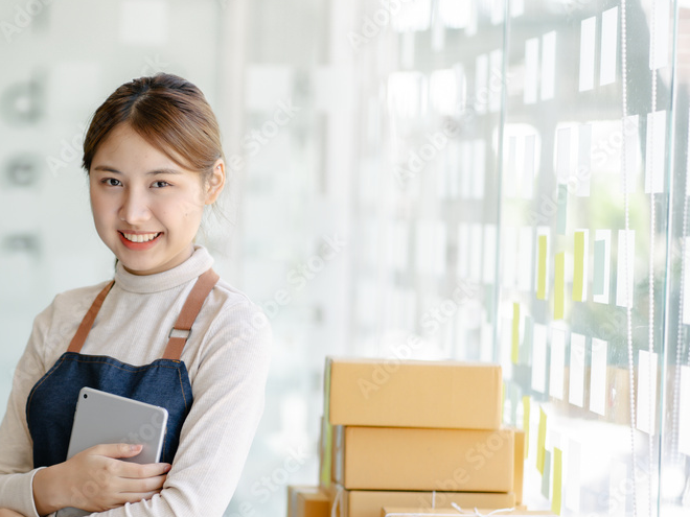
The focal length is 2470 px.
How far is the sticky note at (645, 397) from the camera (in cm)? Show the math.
Opposite edges: (648, 350), (645, 432)
Real size: about 10.3 cm
Apparent size = sqrt((648 - 645)^2 + (432 - 350)^2) = 82 px
Depth = focal length * real size / apparent size = 2470 * 10.3 / 82 = 310.3 cm
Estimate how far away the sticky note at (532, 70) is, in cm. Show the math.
Opposite edges: (532, 37), (530, 104)
Real size: about 9.5 cm
Apparent size = sqrt((532 - 530)^2 + (104 - 37)^2) = 67 px
Depth = focal length * real size / apparent size = 2470 * 9.5 / 67 = 350.2 cm
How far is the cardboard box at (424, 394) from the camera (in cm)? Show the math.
Opposite edges: (325, 391), (502, 397)
Real size: about 23.0 cm
Apparent size = sqrt((502 - 325)^2 + (397 - 391)^2) = 177 px
Depth = focal length * real size / apparent size = 2470 * 23.0 / 177 = 321.0 cm
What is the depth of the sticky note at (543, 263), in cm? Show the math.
Opposite edges: (543, 228), (541, 299)
Real size: about 10.1 cm
Apparent size = sqrt((543 - 541)^2 + (299 - 228)^2) = 71 px
Depth = focal length * real size / apparent size = 2470 * 10.1 / 71 = 351.4 cm
